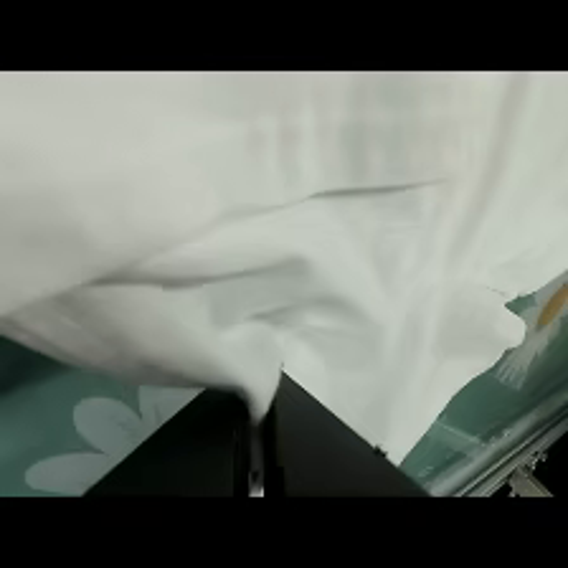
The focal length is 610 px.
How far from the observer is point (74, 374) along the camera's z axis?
0.475 feet

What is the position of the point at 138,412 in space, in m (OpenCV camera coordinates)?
(-0.035, 0.033, 0.167)

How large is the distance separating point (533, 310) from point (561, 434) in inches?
12.72

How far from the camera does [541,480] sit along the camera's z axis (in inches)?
23.53

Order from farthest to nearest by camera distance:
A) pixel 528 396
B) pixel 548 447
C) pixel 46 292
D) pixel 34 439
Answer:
pixel 548 447 > pixel 528 396 > pixel 34 439 > pixel 46 292

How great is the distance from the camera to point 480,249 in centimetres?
27.0

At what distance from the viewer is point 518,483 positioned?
1.886 feet

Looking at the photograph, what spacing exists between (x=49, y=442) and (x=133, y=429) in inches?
1.00

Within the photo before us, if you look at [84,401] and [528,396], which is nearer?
[84,401]

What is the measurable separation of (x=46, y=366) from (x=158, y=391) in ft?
0.13

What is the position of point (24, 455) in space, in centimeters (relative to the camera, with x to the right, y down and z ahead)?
(-5.8, 3.9, 14.7)

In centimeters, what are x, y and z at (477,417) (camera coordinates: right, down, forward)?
(15.2, 8.8, 43.5)

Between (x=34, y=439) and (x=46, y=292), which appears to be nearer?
(x=46, y=292)

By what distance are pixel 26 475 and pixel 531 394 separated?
0.46 metres

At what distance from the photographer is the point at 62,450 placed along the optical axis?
0.15 m

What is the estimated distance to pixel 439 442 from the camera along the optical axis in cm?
40.2

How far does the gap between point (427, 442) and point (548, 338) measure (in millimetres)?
146

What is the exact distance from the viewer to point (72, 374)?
5.67 inches

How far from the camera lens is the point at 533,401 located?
0.54 metres

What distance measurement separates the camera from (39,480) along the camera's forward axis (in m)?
0.15

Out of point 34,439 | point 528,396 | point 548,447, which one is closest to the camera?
point 34,439

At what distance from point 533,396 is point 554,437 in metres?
0.14
